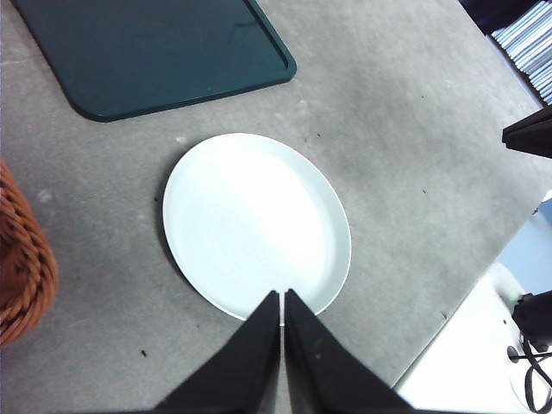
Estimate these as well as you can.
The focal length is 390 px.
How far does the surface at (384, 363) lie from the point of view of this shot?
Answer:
About 37.4 cm.
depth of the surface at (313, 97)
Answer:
About 49.3 cm.
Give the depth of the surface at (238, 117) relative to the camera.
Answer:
About 41.8 cm.
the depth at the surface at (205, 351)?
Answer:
About 30.0 cm.
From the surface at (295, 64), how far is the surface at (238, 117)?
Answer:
About 12.6 cm.
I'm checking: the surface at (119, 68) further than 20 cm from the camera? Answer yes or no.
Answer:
Yes.
